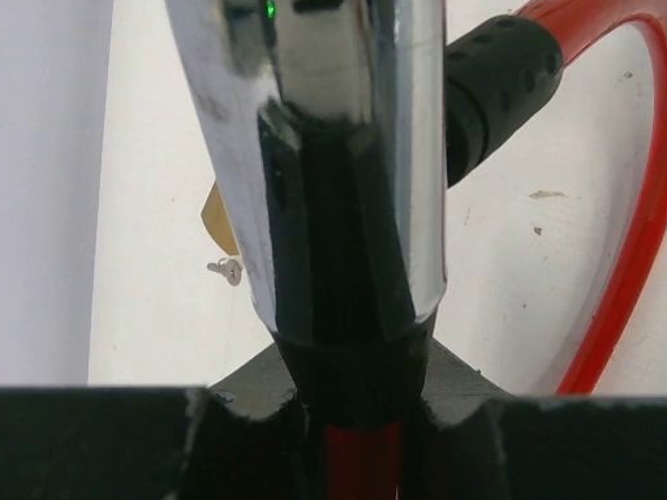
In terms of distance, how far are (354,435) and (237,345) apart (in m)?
0.331

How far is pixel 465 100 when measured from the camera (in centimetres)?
6.3

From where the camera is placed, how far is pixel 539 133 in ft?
0.723

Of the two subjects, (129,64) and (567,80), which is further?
(129,64)

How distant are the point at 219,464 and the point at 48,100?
0.572 meters

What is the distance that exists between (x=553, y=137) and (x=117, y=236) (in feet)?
1.457

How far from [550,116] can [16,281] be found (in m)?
0.550

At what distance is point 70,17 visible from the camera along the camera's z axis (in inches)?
20.03

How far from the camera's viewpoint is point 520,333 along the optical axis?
0.234 meters

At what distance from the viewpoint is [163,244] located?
18.23 inches

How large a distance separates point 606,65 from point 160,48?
0.371m

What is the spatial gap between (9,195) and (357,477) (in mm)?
557

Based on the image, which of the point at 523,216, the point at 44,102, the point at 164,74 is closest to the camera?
the point at 523,216

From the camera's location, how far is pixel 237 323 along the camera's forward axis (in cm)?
39.2

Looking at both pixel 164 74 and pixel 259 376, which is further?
pixel 164 74

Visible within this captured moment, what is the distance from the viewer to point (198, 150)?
1.359ft

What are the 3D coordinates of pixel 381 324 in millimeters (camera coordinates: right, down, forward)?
(6, 9, 64)

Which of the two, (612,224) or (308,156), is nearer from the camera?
(308,156)

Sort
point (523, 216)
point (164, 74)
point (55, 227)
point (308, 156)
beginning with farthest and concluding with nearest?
point (55, 227)
point (164, 74)
point (523, 216)
point (308, 156)

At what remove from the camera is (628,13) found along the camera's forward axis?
9.7cm

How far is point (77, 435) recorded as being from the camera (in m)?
0.034

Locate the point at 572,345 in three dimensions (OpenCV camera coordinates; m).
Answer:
(0.104, 0.042, 0.217)

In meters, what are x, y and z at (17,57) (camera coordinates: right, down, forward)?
(-0.297, -0.181, 0.490)
